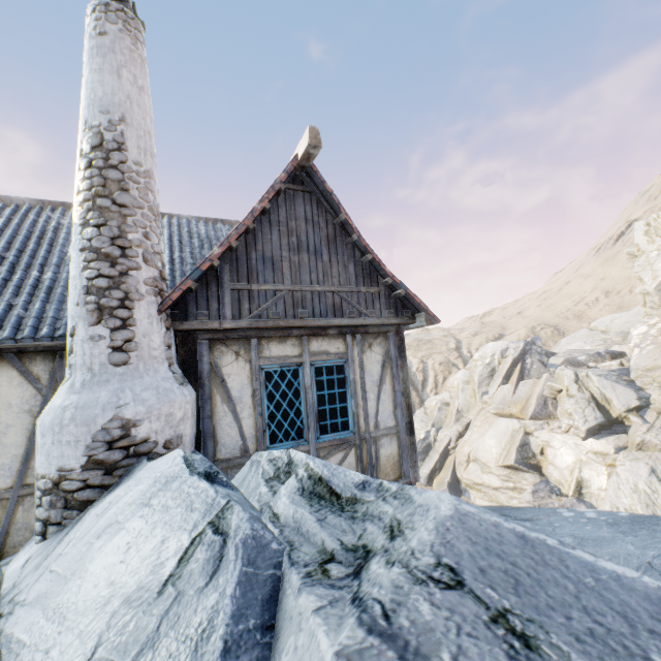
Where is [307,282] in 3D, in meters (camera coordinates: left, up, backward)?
(0.40, 0.82, -5.65)

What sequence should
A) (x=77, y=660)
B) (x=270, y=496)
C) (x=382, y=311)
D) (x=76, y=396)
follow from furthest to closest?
(x=382, y=311) → (x=76, y=396) → (x=270, y=496) → (x=77, y=660)

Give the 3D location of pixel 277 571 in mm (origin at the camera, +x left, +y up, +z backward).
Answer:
(302, -1370, -1877)

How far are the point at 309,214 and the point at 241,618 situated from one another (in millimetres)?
5463

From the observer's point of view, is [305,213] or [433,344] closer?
[305,213]

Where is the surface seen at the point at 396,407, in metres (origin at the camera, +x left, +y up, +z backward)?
(-1.24, -1.45, -6.24)

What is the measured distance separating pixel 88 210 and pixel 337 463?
5.13 meters

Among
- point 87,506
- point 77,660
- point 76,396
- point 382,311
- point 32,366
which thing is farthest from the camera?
point 382,311

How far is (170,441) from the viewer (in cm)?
399

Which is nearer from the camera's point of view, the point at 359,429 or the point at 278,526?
the point at 278,526

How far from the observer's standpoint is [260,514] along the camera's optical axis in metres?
2.80

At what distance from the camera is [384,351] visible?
6316 mm

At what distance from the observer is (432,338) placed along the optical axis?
2351 inches

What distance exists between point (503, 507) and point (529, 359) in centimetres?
2881

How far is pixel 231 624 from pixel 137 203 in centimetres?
464

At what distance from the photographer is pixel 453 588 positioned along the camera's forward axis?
58.1 inches

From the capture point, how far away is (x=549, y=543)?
5.64 ft

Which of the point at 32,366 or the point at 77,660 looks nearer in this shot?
the point at 77,660

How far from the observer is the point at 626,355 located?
25.3m

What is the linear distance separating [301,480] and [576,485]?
24779mm

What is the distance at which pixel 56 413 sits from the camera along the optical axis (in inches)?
142

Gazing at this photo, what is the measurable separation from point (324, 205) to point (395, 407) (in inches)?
156

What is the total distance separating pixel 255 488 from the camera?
11.2ft
